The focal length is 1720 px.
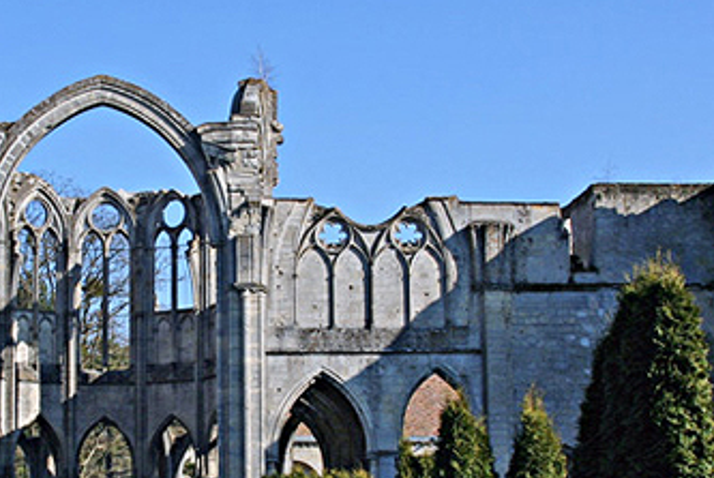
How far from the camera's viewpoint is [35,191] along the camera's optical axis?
155 feet

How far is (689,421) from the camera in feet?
44.4

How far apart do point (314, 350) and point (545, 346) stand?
5516mm

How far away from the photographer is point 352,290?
41.2 meters

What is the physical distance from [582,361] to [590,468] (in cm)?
2666

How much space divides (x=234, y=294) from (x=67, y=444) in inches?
357

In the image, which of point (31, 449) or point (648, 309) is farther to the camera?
point (31, 449)

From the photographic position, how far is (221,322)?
4008cm

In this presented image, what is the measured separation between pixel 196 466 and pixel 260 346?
749 centimetres

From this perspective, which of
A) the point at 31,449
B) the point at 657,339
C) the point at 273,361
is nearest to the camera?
the point at 657,339

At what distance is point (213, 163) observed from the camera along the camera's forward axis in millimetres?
40835

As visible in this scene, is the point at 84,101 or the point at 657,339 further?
the point at 84,101

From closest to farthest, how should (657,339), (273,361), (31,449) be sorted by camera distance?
(657,339) → (273,361) → (31,449)

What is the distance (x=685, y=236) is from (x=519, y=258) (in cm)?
395

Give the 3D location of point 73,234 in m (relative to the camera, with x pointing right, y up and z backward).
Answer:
(-7.78, 0.13, -46.87)

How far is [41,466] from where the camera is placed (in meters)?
47.5

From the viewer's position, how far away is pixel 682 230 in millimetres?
42042

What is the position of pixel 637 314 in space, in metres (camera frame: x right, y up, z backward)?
(2.24, -0.61, -14.01)

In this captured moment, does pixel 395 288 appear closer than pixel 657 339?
No

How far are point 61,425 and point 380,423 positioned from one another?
34.2ft

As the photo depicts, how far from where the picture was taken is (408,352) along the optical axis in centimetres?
4091

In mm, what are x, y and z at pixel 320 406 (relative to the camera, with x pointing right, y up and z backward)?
(-1013, -4666, -47838)

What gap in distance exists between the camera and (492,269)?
1630 inches
